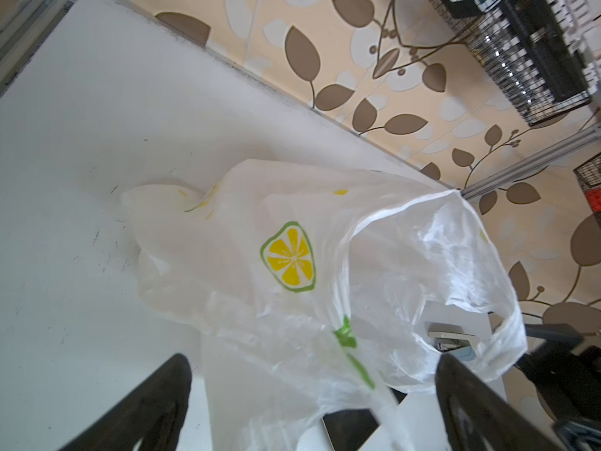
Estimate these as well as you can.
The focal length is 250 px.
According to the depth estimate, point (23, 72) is 37 cm from the camera.
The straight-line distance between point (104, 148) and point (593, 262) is 108 cm.
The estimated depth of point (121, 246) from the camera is 35 cm.
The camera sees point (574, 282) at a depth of 62 cm.
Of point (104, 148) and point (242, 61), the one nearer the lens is point (104, 148).
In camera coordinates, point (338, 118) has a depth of 69 cm.
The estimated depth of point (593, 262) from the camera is 60 cm.
